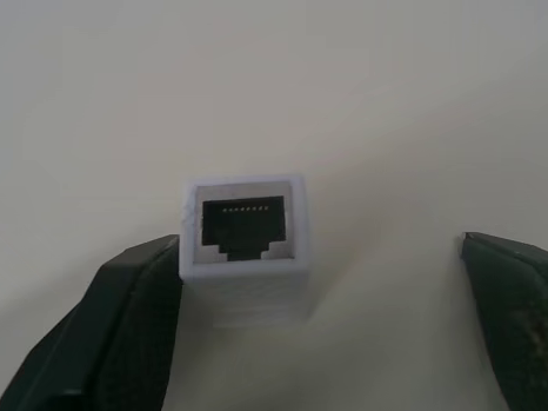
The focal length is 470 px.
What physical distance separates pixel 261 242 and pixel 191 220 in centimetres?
1.3

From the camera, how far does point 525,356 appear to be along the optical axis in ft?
0.241

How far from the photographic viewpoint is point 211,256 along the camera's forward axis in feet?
0.262

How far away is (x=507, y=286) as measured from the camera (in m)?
0.080

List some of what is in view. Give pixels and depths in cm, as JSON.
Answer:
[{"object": "white coupler", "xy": [247, 239], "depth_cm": 8.3}]

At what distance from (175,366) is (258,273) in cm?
3.2

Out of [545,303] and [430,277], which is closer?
[545,303]

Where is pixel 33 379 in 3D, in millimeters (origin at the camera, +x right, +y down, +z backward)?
(-31, 23, -61)

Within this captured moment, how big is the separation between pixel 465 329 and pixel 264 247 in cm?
4.8

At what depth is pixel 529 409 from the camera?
2.84 inches

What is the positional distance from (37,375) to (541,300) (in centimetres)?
7.2

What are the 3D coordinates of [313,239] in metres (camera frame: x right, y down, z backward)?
(0.009, 0.008, -0.105)

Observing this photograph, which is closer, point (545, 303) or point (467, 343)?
point (545, 303)

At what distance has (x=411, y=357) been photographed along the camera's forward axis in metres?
0.095

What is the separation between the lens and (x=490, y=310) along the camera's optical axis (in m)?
0.085

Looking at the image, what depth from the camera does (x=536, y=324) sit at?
0.070 metres

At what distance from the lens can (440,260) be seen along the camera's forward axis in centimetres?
10.3
